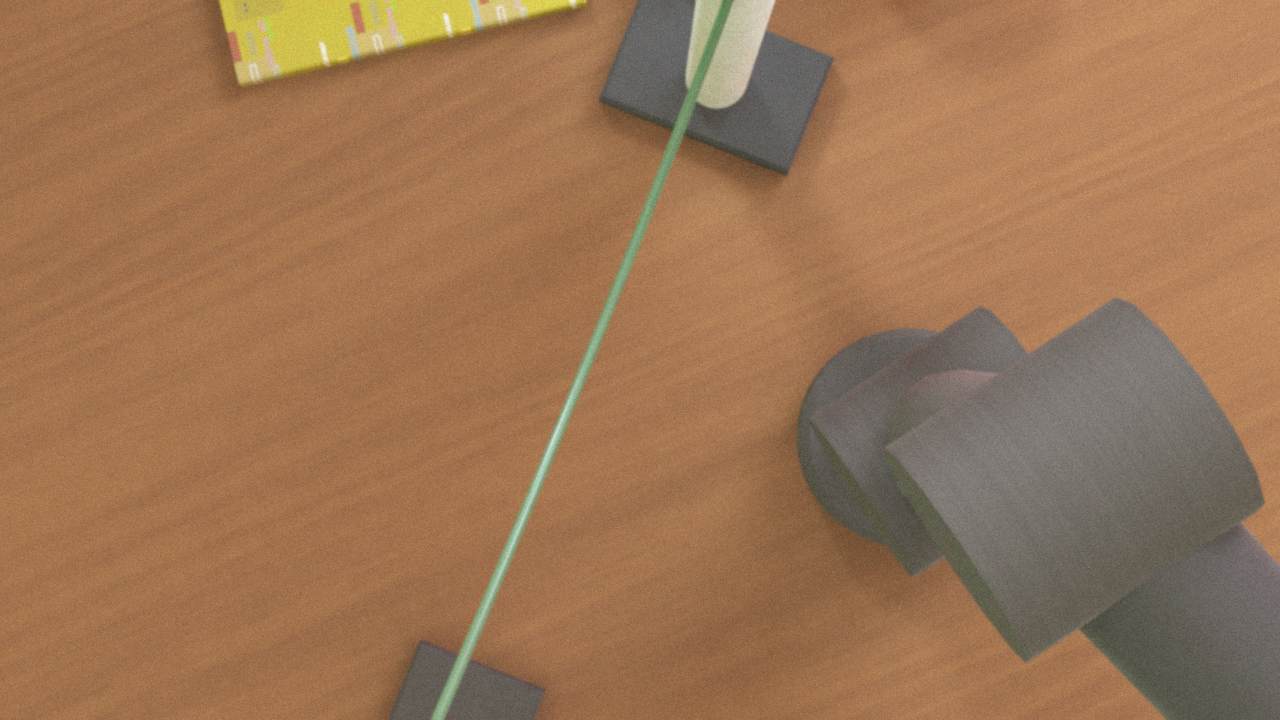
distance from camera to the surface at (749, 119)?
Roughly 108.2 cm.
Would you say the surface at (475, 16) lies more than 250 cm from where the camera is? (Y/N)
N
So how far away from us is the surface at (606, 601) in this picture?
About 109.2 cm.
What is the distance between the surface at (1249, 185) and the surface at (833, 578), measured point to point?
About 27.5 cm, straight-line.
Determine whether the surface at (833, 578) is positioned at a distance of less than 200 cm from the camera. (Y/N)
Y
What distance separates the surface at (1206, 364) from the surface at (372, 294)?
approx 40.2 cm
Depth of the surface at (1206, 364) from the viewer?
I'd estimate 109.5 cm.
